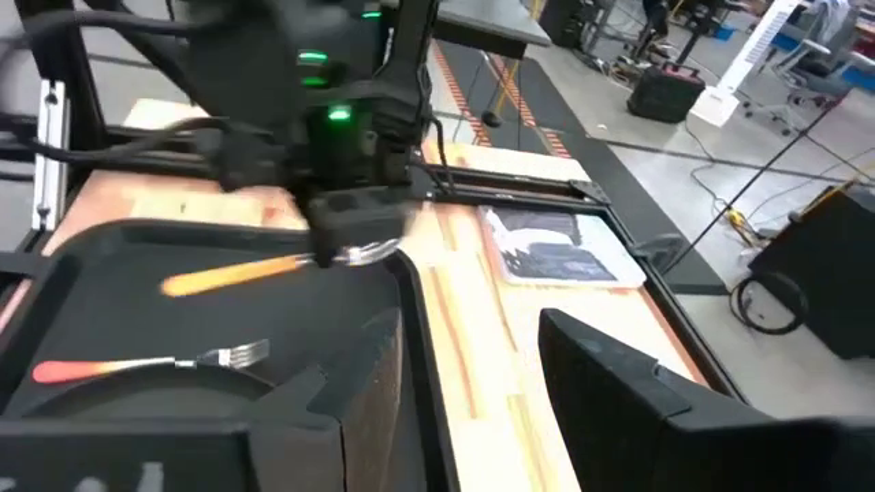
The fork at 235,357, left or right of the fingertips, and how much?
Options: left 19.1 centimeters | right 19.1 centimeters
left 19.1 centimeters
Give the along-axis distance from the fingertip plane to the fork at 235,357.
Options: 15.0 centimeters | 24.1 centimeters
24.1 centimeters
